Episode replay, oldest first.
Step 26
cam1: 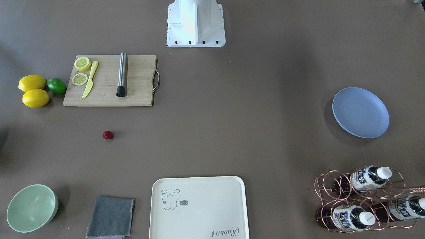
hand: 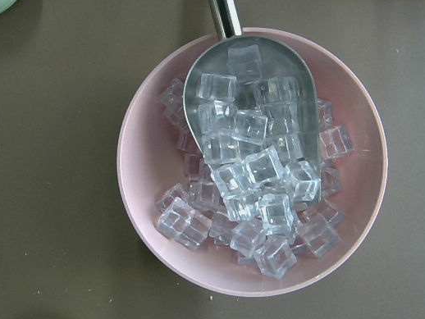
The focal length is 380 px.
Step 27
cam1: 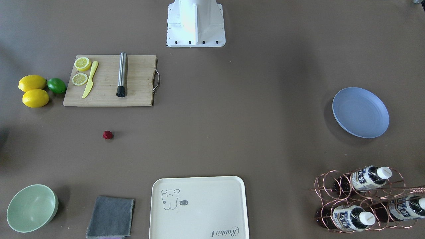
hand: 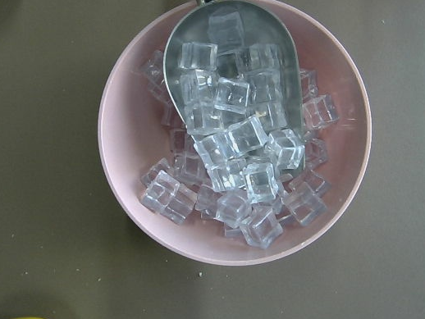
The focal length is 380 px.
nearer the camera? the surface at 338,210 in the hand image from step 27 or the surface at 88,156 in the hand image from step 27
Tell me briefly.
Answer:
It's the surface at 338,210 in the hand image from step 27.
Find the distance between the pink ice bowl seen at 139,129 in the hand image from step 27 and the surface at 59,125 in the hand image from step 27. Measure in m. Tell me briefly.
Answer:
The distance is about 0.106 m.
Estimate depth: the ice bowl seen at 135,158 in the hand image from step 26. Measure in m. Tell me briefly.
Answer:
Looks like 0.305 m.
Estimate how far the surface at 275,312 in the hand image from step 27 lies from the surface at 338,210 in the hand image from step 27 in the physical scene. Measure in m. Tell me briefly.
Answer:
The distance is about 0.147 m.
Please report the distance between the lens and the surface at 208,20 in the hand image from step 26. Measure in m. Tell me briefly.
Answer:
Maybe 0.389 m.
